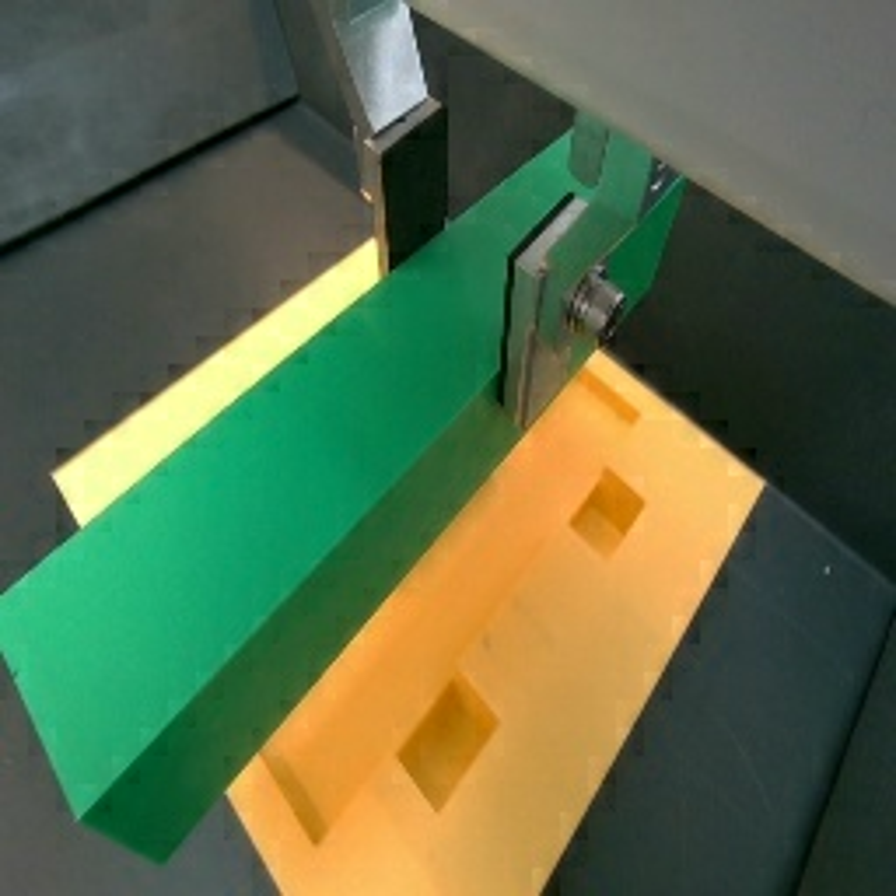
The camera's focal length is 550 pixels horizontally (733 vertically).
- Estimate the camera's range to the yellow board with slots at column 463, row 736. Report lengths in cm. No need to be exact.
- 21 centimeters
